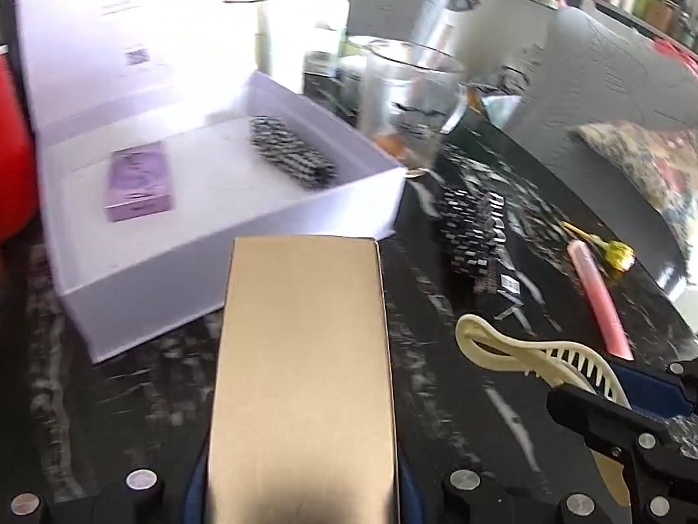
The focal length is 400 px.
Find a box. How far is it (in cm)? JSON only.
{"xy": [302, 501], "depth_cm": 8.2}
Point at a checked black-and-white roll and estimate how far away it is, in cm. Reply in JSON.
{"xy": [276, 144], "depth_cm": 32.4}
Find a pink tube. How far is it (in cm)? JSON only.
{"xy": [612, 331], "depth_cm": 23.1}
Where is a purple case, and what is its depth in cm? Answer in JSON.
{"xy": [137, 180], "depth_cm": 29.5}
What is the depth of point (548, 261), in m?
0.290
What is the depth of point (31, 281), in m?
0.250
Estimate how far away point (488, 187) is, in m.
0.350
